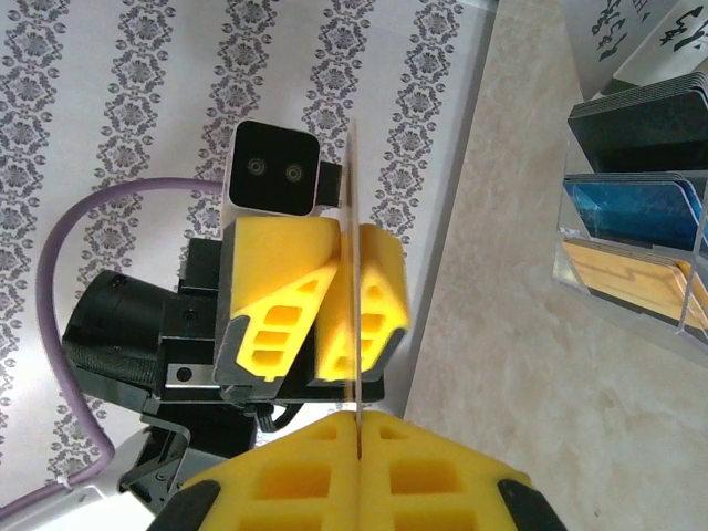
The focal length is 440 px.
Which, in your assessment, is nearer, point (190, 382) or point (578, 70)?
point (190, 382)

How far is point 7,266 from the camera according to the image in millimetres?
601

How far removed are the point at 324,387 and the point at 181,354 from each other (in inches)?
2.41

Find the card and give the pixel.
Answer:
(354, 221)

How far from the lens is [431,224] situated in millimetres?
685

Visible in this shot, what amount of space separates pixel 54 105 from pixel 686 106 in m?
0.700

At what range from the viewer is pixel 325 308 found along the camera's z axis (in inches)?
6.27

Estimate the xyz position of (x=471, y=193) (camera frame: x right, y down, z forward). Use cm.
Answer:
(15.2, -10.0, 56.2)

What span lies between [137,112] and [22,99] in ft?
0.477

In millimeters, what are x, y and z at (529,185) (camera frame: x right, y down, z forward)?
(171, -83, 423)

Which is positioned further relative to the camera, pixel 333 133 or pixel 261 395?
pixel 333 133

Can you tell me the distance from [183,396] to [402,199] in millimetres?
541

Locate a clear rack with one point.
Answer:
[636,221]

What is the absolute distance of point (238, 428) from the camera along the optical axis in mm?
272

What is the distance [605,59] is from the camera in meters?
0.278

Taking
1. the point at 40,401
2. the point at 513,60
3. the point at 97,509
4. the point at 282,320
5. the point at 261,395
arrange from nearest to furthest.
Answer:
the point at 282,320 → the point at 261,395 → the point at 97,509 → the point at 513,60 → the point at 40,401

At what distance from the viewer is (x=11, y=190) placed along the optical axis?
59.1cm

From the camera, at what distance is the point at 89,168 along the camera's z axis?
1.975 feet

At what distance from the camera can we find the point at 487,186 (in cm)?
51.9
